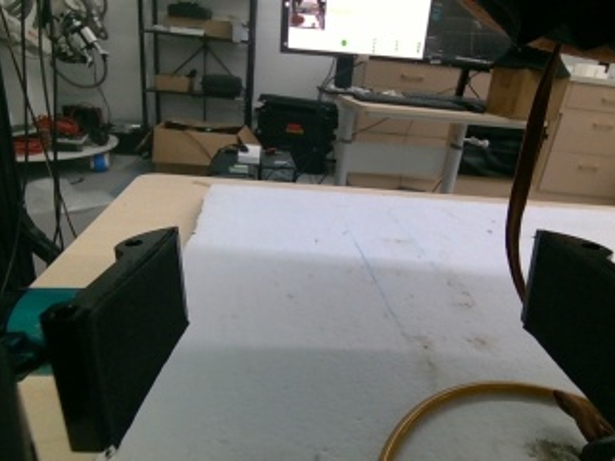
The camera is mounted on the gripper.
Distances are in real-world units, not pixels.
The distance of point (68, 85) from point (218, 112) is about 3.5 ft.
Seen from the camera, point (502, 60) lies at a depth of 5.2 ft.
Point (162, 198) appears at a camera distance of 1.5 ft.
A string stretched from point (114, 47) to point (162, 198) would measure 10.1 ft.
